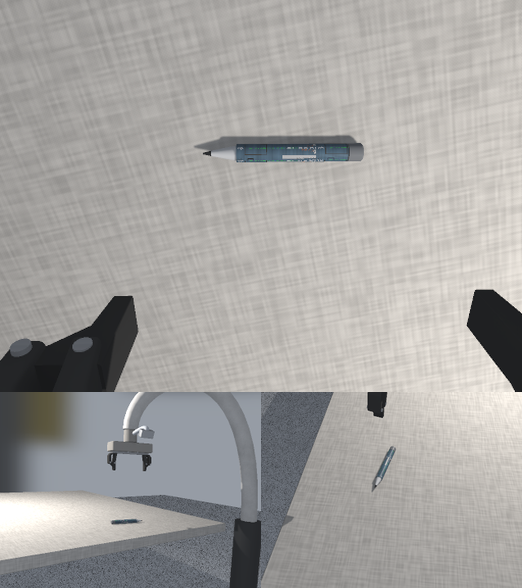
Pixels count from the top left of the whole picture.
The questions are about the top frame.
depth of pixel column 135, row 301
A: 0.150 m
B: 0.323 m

B

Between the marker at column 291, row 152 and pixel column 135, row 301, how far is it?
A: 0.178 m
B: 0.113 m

A

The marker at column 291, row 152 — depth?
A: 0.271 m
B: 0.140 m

A

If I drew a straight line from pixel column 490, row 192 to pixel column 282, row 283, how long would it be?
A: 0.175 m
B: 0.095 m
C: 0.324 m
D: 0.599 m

A

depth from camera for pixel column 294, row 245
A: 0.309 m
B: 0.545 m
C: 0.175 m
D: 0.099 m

A

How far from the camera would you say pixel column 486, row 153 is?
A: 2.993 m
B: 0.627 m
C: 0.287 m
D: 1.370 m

C

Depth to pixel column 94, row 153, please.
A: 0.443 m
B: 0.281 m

B

